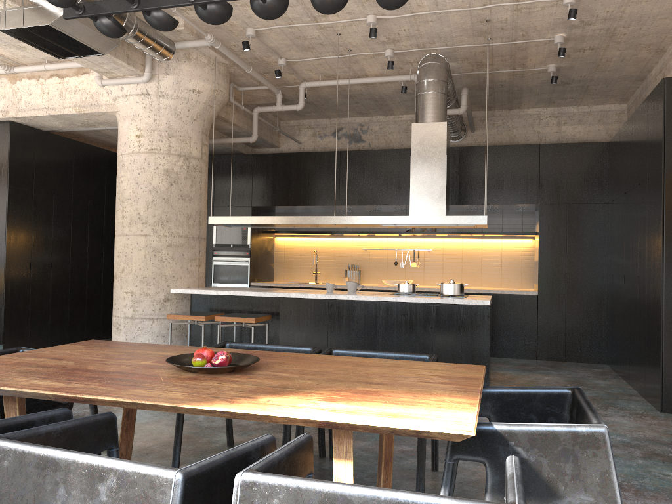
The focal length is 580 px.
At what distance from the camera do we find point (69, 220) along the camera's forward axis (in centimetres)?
849

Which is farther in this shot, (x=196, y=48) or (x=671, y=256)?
(x=196, y=48)

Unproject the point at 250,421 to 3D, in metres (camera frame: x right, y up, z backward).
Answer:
(-0.68, -1.35, -4.63)

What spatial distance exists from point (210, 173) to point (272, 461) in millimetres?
8384

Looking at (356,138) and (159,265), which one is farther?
(356,138)

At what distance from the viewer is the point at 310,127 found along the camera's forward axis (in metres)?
10.2

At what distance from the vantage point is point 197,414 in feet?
6.70

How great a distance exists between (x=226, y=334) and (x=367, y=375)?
4.33 metres

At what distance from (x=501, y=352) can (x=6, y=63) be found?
7.50 meters

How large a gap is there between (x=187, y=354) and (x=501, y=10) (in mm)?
4669

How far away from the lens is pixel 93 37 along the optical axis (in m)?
4.80

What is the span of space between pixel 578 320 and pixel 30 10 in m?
7.21

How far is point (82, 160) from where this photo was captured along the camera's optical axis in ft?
28.6

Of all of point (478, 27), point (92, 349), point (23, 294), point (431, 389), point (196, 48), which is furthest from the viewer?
point (23, 294)

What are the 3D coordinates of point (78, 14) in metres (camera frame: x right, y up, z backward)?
(-1.31, 1.21, -2.96)

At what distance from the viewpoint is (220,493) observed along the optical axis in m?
1.60

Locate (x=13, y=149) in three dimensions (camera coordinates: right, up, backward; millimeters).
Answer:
(-4155, 1323, -7496)

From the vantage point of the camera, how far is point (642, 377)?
5.85 metres

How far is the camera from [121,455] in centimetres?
321

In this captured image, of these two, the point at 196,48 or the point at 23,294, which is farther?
the point at 23,294

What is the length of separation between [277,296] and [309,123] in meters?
4.82

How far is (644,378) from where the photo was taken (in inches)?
228

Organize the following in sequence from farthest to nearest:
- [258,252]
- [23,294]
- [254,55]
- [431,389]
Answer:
[258,252], [23,294], [254,55], [431,389]
